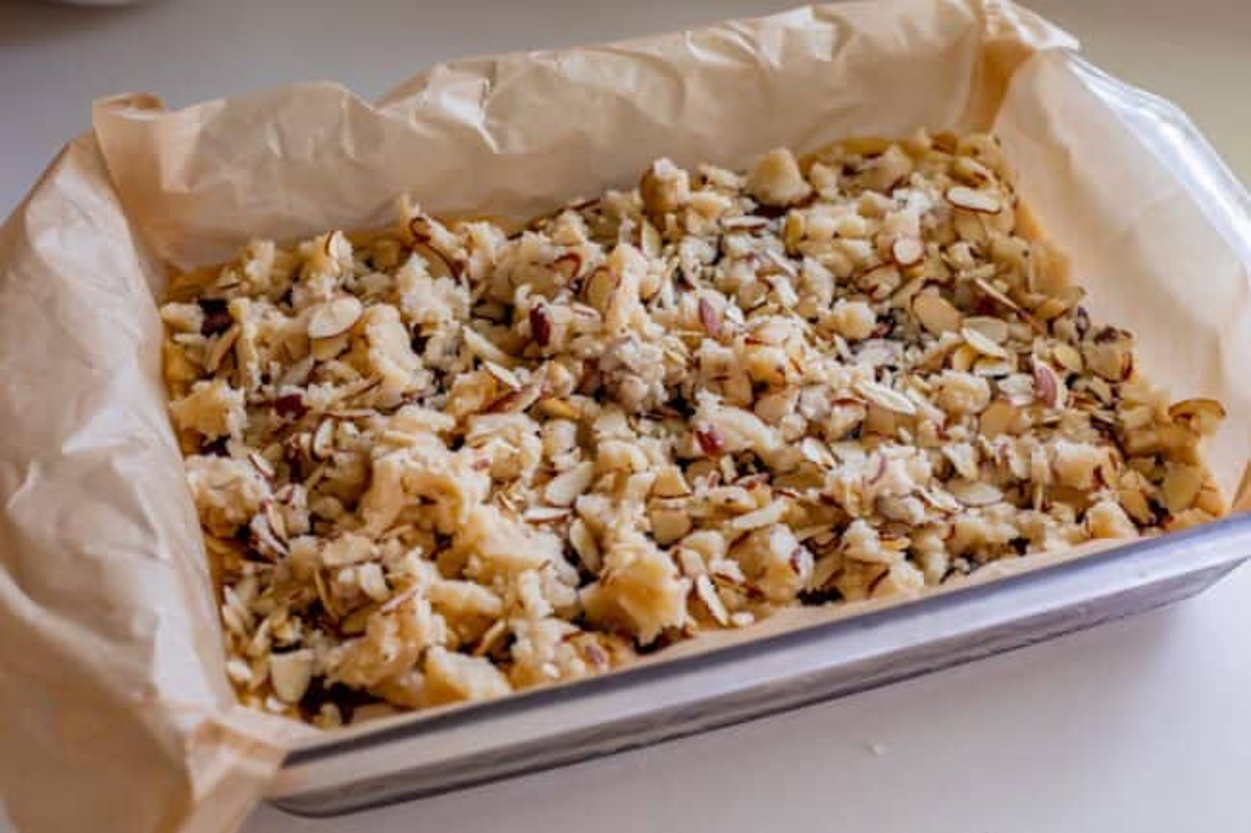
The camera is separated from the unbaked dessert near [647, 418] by 651 millimeters.
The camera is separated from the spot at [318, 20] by 819 millimeters.
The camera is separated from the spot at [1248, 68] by 824 millimeters.
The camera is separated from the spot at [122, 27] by 805 millimeters.
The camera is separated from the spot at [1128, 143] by 700 millimeters.
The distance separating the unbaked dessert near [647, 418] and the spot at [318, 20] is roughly 250 millimeters.
